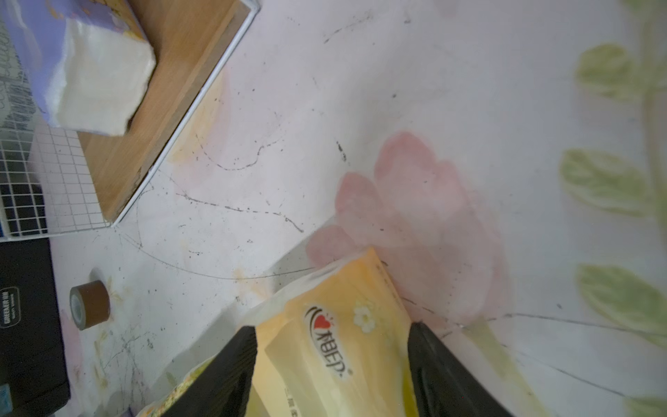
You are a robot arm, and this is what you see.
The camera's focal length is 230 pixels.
<question>Estimate the distance from the camera to the surface at <182, 23>. Reply in plain English.</question>
<answer>That's 0.186 meters.</answer>
<question>For this image, determine the depth of the surface at <431, 121>. Reply in plain English.</question>
<answer>That's 0.120 meters.</answer>
<question>Which sits closer to the camera, the surface at <476, 299> or the surface at <411, 403>, in this frame? Reply in plain English.</question>
<answer>The surface at <411, 403> is nearer the lens.</answer>
<question>Could you estimate how far the surface at <375, 89> is from the camera? Reply in plain English.</question>
<answer>The surface at <375, 89> sits about 0.132 meters away.</answer>
<question>Next, the distance between the surface at <411, 403> and the surface at <431, 121>. Reply in plain English.</question>
<answer>That's roughly 0.118 meters.</answer>
<question>How far back from the lens is the surface at <437, 63>? Reply in plain English.</question>
<answer>I'd estimate 0.116 meters.</answer>
<question>What's the z-distance of the surface at <501, 272> from the camera? Reply in plain English.</question>
<answer>Somewhere near 0.110 meters.</answer>
<question>Estimate the distance that separates the surface at <476, 299> and the surface at <375, 89>. Reply in plain English.</question>
<answer>Approximately 0.116 meters.</answer>
